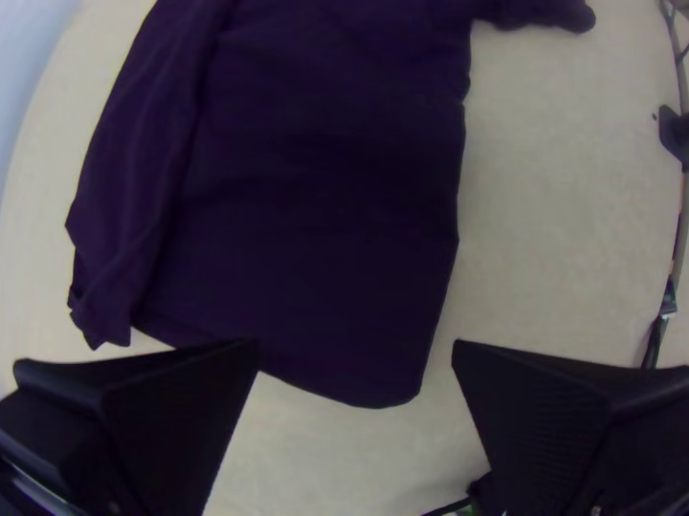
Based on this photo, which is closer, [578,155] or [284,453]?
[578,155]

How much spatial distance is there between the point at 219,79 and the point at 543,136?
0.783 ft

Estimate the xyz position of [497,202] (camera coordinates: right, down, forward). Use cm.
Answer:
(9.9, -3.7, 19.7)

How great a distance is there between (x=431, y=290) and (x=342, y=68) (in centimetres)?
16.0

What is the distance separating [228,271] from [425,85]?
0.596 feet

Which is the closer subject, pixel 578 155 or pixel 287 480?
pixel 578 155

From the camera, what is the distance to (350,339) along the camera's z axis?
20.2 centimetres

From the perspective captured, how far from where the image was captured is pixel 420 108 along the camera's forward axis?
0.639ft

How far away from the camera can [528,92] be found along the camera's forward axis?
0.191m

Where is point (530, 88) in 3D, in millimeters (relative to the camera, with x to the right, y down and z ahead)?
(135, -126, 191)

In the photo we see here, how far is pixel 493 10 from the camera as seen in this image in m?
0.184

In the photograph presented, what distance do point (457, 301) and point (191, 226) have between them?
0.611ft

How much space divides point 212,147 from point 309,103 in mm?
73

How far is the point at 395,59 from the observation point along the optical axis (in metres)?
0.198

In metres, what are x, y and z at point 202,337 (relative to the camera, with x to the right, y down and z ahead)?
(-0.100, 0.055, 0.212)

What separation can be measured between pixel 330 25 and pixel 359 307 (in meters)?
0.205

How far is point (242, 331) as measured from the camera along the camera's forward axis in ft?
0.687

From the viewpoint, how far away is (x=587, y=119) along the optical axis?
0.185m

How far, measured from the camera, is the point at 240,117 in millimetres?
207

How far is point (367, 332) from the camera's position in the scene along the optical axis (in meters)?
0.201
